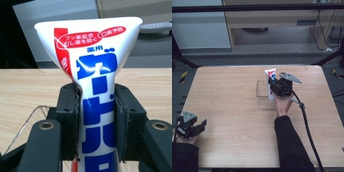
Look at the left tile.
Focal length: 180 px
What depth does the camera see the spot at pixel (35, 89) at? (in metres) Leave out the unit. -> 0.40
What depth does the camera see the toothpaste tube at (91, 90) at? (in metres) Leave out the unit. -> 0.09
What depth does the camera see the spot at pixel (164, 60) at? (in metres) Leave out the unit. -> 1.35
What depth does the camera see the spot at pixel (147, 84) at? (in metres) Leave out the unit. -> 0.32
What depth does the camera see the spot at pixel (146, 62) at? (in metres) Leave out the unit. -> 1.39
